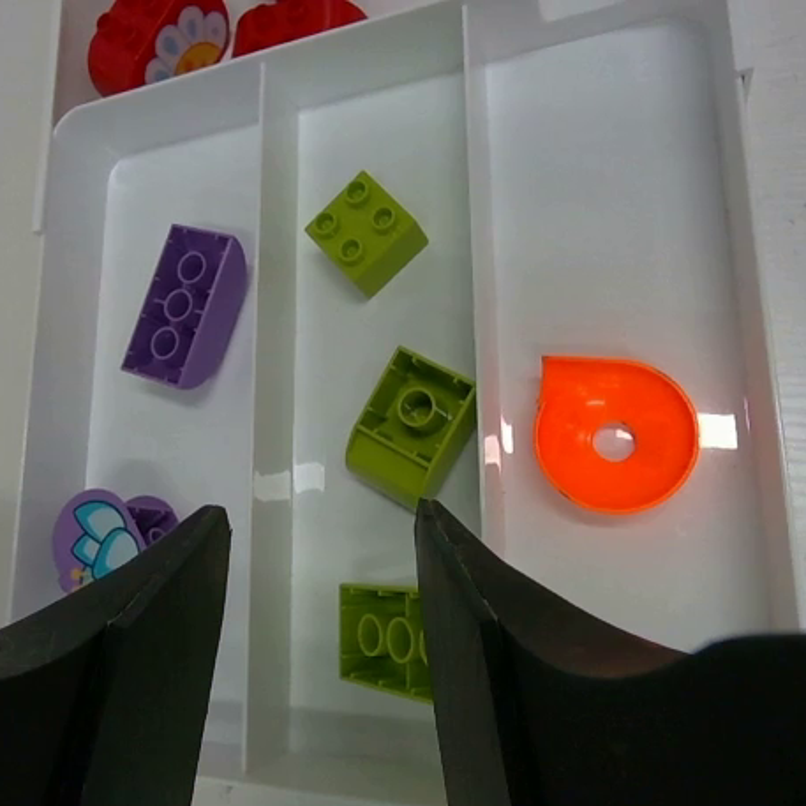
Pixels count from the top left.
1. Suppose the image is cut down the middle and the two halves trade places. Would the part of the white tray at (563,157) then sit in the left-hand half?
Yes
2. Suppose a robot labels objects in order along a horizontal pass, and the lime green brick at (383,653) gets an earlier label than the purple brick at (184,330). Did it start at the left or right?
Right
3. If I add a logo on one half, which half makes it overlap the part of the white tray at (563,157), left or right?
Right
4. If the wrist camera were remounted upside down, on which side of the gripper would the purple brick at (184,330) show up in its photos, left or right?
Right
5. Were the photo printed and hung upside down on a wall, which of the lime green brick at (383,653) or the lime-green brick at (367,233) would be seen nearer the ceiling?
The lime green brick
